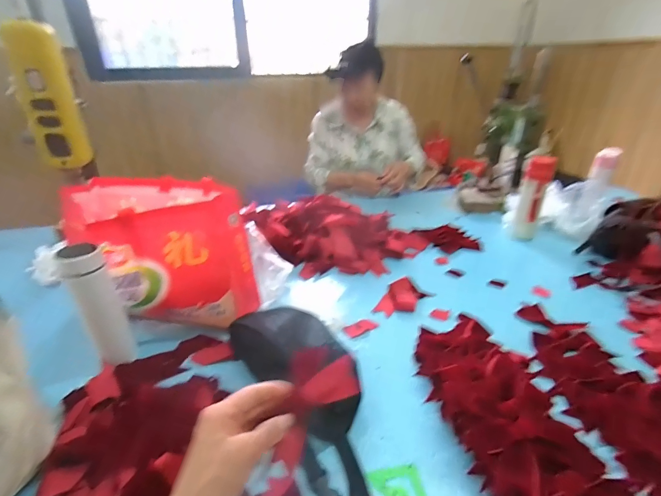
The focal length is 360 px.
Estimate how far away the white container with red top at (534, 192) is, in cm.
106.3
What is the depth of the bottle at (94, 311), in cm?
61.2
